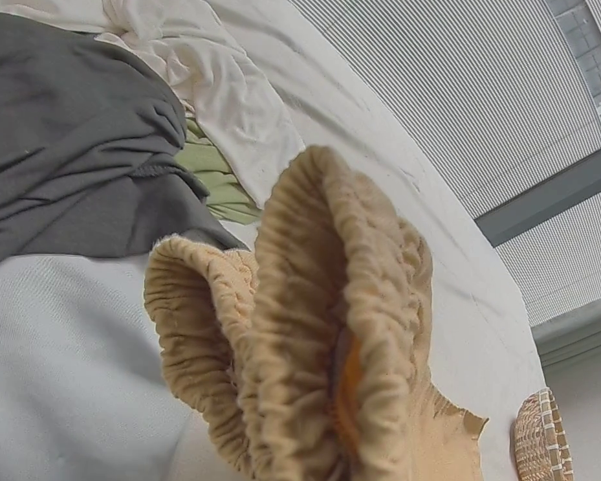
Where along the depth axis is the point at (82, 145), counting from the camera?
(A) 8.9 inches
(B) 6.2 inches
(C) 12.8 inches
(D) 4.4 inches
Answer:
B
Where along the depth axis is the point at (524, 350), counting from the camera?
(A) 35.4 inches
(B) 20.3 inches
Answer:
A
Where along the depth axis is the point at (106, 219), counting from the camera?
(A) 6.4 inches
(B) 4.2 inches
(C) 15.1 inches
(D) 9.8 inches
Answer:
A
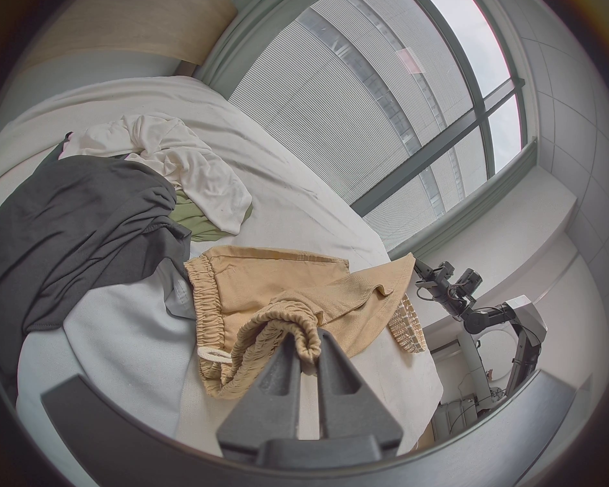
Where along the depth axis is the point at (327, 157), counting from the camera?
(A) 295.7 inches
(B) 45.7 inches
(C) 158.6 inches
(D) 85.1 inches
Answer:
B
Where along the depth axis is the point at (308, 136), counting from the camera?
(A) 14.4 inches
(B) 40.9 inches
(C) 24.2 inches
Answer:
B
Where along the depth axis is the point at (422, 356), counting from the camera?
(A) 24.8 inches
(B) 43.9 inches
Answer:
A
